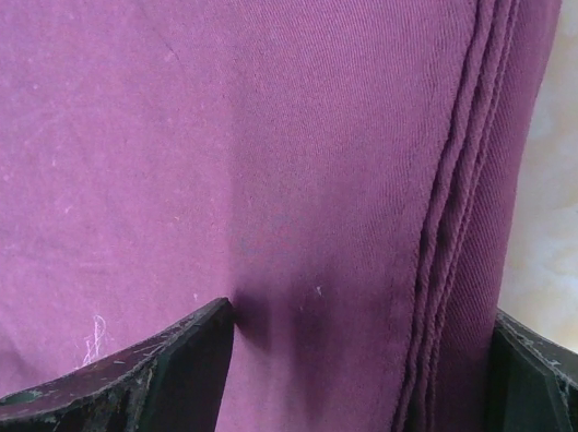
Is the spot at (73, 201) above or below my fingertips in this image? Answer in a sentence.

The spot at (73, 201) appears above the fingertips in the image.

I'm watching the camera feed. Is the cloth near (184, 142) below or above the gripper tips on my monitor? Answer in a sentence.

In the photo, the cloth near (184, 142) is above the gripper tips.

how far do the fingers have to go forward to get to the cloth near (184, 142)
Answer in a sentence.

In the pointing direction, the distance still to close between the jaws and the cloth near (184, 142) is 2.3 inches.

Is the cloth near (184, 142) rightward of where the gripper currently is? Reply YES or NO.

NO

